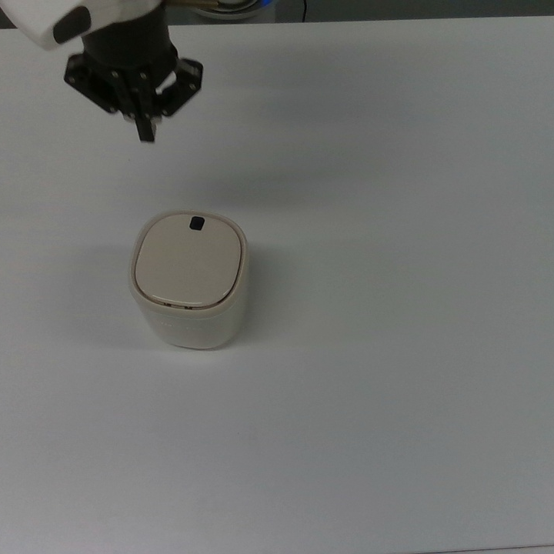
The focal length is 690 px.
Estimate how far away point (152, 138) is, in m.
0.701
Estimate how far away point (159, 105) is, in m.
0.661
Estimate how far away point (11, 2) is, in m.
0.500
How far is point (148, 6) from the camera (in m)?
0.529
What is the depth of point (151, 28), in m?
0.555
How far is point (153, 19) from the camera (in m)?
0.552
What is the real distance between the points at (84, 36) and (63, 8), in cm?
7.4
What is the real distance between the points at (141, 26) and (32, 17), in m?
0.088
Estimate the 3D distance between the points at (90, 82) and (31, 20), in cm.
14.5
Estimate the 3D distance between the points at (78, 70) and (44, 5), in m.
0.136
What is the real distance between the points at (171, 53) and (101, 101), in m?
0.090
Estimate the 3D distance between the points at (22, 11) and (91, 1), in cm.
4.9
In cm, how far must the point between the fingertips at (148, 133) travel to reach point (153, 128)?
1.9
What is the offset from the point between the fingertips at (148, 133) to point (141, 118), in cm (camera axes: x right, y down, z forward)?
0.0, -0.9, -2.8
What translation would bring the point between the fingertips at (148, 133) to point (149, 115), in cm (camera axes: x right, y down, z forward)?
1.0, -0.9, -4.4
